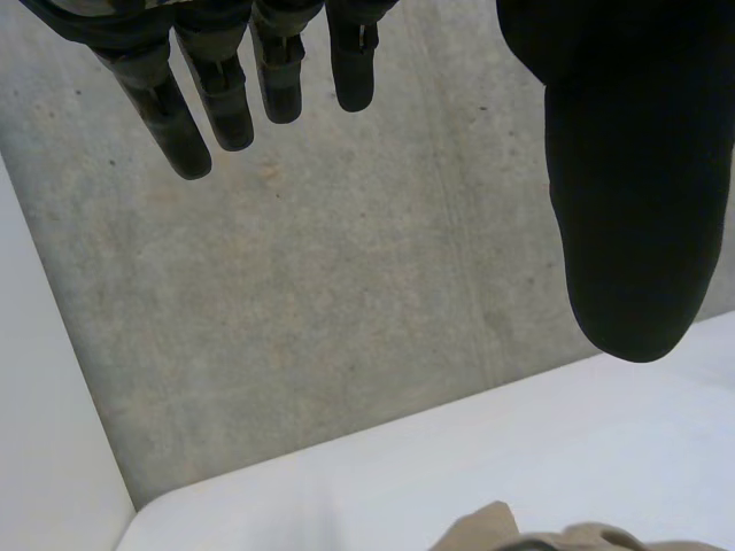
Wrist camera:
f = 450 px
> how far away is point <31, 91> from point <540, 378>
I need it in m.
0.823 m
> I want to know how far point <490, 413> is from the camera. I need it in m.
0.653 m
> How far off is point <324, 164> from whoever took this picture? I need it in m.
0.637 m
> From the camera's viewpoint, is point <540, 378> closer in than point <418, 444>? Return a boolean.
false
